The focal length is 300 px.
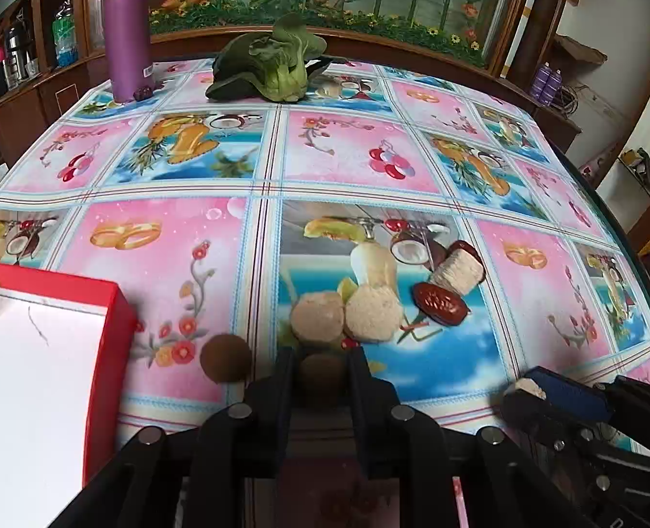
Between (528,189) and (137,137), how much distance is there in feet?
1.361

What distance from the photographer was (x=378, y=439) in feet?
0.226

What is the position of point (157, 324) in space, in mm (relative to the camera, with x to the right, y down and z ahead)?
(-81, 28, 125)

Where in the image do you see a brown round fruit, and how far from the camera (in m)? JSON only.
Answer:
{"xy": [321, 374], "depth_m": 0.106}

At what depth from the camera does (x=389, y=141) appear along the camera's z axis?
0.263 m

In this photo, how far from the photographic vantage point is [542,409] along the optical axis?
93mm

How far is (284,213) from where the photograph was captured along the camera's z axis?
0.181 meters

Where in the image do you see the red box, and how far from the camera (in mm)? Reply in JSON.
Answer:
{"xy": [111, 331], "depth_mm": 95}

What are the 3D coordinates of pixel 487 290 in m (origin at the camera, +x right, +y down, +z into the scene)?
(0.104, 0.015, 0.169)

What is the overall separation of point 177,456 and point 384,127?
313 millimetres

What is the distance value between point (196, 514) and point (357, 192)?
0.653ft

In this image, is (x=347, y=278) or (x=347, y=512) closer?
(x=347, y=512)

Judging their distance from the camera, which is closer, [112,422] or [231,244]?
[112,422]

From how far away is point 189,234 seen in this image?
161 mm

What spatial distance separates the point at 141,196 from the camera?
175mm

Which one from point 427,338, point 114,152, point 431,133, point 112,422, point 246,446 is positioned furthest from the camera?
point 431,133

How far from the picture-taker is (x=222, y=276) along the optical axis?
0.147 metres

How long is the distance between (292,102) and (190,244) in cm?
22.2

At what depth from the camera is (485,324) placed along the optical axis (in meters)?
0.153
